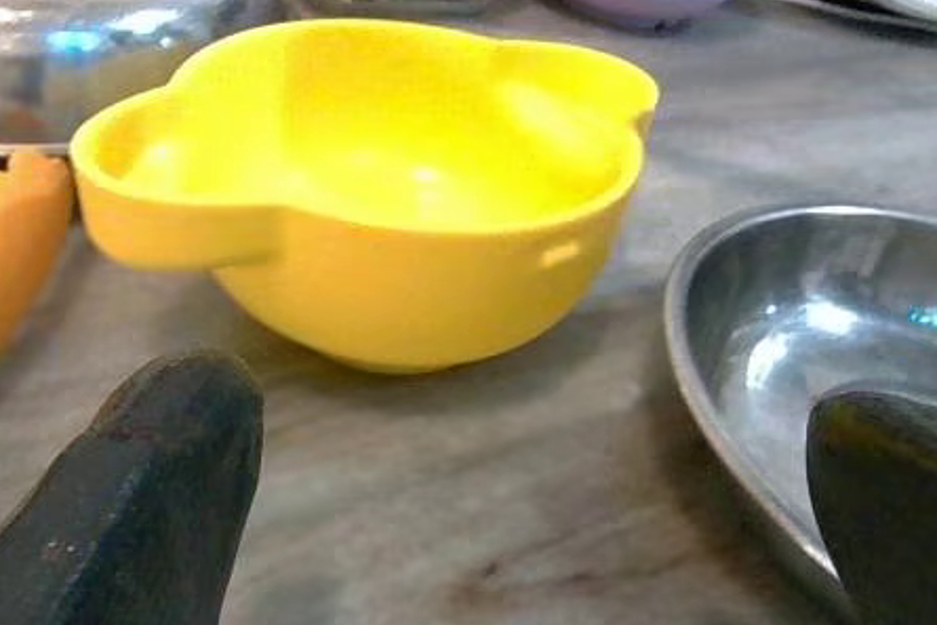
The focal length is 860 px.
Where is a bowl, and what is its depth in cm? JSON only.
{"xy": [367, 190], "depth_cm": 23.6}
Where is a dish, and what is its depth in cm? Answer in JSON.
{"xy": [912, 335], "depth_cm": 22.2}
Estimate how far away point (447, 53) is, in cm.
23.7
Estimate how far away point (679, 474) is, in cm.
18.2
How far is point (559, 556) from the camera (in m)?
0.16
